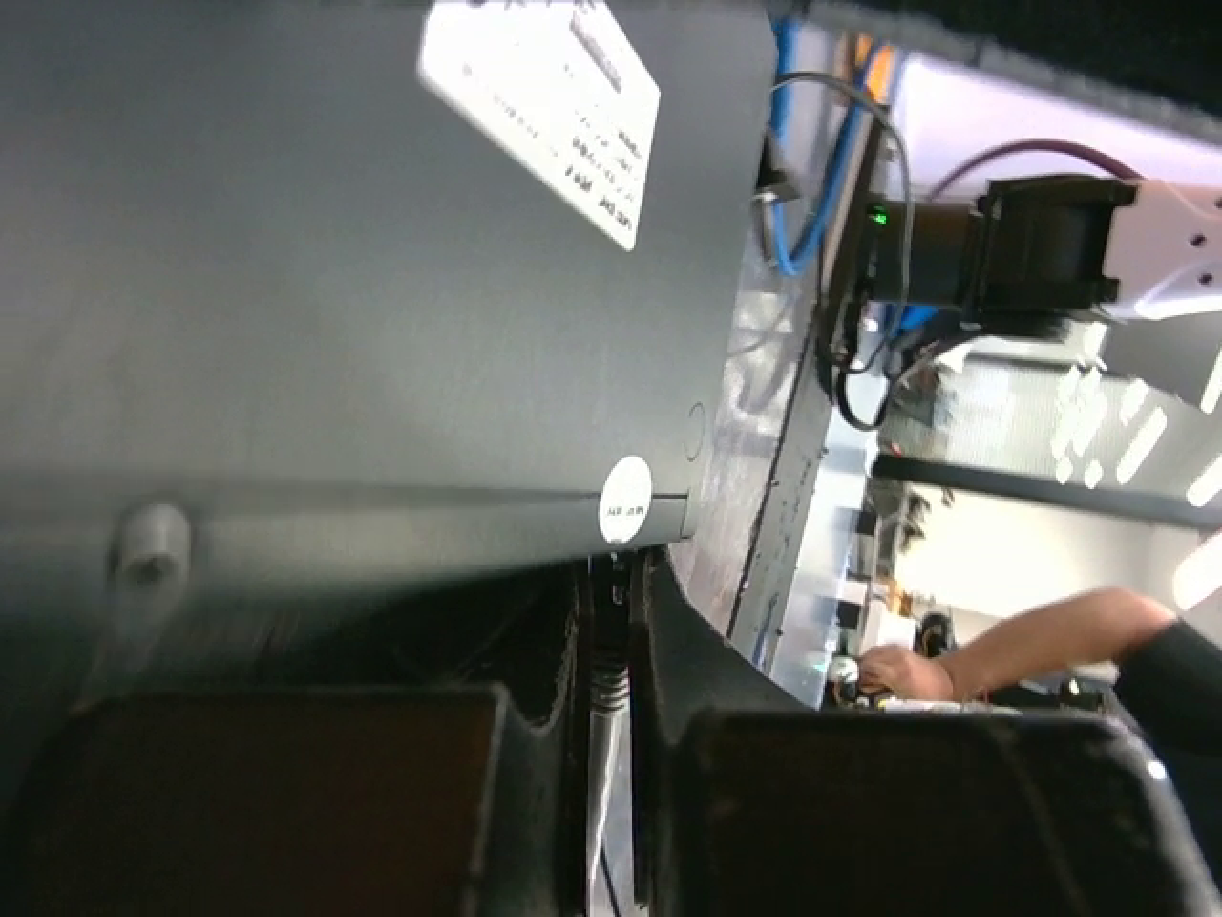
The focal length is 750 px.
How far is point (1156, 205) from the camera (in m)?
0.356
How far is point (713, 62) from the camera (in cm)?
11.1
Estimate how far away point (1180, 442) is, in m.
3.531
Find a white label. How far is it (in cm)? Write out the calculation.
Position in the image: (625, 501)
Opposite edges: (615, 542), (636, 457)
Span in pixels = sqrt((636 - 615)**2 + (542 - 457)**2) = 88 px
Real span ~ 1.3 cm
Distance from the camera = focal length * real span / span in pixels = 750 * 1.3 / 88 = 11.1 cm
